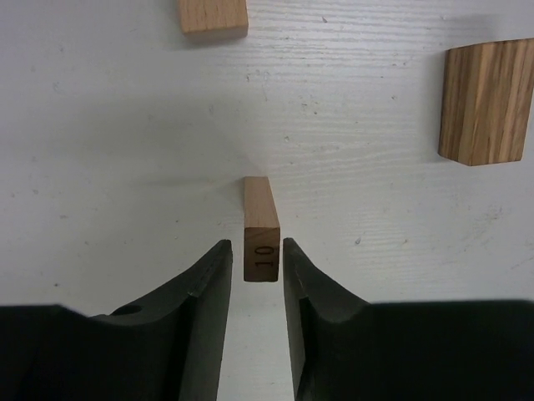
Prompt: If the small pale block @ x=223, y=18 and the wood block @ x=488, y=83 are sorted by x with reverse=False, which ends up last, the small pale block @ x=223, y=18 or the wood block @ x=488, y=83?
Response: the wood block

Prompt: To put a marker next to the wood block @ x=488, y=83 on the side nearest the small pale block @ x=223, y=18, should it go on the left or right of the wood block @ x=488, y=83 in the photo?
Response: left

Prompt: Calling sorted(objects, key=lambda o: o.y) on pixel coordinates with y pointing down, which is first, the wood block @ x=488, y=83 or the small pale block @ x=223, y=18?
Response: the small pale block

